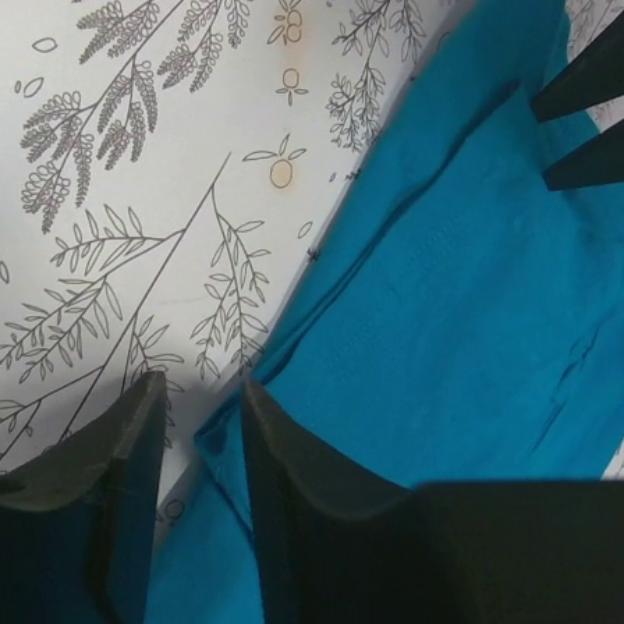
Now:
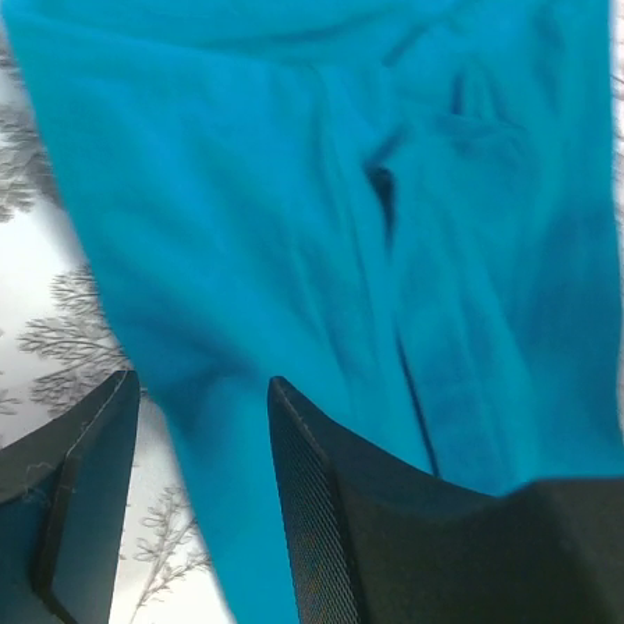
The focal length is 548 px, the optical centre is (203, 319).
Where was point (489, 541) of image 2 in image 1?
on the gripper
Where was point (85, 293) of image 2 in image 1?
out of view
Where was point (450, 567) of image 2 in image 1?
on the gripper
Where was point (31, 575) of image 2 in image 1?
on the gripper
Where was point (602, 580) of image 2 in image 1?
on the gripper
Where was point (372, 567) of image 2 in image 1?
on the gripper
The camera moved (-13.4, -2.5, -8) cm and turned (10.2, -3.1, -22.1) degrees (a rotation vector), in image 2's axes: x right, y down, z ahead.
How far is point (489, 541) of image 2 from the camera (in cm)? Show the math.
Same point in image 1: it moves with the camera, so can't triangulate
Estimated depth ≈ 3.8 cm
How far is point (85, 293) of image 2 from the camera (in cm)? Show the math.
Same point in image 1: out of view, so can't triangulate
Estimated depth ≈ 15.6 cm
